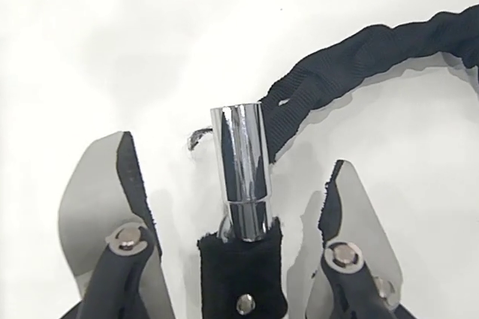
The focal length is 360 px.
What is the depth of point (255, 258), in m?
0.130
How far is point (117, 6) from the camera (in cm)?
20.6
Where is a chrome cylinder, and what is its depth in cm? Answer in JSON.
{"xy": [238, 134], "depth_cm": 12.5}
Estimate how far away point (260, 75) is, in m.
0.182
